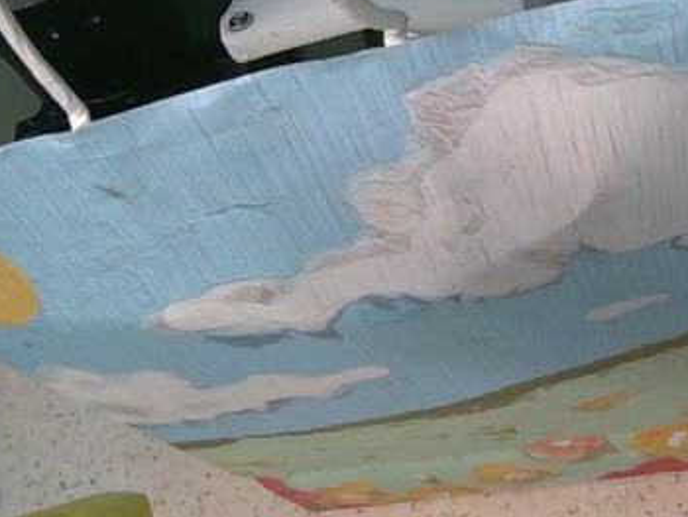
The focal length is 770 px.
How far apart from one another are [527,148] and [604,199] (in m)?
0.02

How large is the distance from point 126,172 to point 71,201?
16mm

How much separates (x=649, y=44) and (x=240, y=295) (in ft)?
0.34

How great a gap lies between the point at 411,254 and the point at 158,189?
0.168 ft

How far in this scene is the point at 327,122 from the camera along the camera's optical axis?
0.13 metres

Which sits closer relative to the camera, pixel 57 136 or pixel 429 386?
pixel 57 136

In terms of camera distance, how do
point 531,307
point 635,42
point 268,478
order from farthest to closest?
point 268,478
point 531,307
point 635,42

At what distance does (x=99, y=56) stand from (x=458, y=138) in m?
0.08

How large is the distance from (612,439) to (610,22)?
208mm

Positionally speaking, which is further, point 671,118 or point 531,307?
point 531,307

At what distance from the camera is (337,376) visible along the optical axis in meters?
0.22

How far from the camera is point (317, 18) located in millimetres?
171

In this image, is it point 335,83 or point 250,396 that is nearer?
point 335,83

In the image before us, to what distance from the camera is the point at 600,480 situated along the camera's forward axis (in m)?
0.34

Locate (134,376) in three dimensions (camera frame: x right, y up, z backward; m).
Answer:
(-0.056, -0.032, -0.221)

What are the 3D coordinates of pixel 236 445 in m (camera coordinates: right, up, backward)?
(-0.036, -0.065, -0.277)

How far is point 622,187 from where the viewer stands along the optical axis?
0.14 meters

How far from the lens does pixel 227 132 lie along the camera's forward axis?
14.0cm

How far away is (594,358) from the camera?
8.21 inches

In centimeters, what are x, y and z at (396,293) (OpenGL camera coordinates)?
(1.2, -0.8, -17.4)

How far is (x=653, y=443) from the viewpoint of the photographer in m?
0.29

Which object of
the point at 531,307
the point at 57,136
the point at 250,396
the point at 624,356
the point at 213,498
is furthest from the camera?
the point at 213,498

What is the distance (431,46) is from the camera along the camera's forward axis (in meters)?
0.12
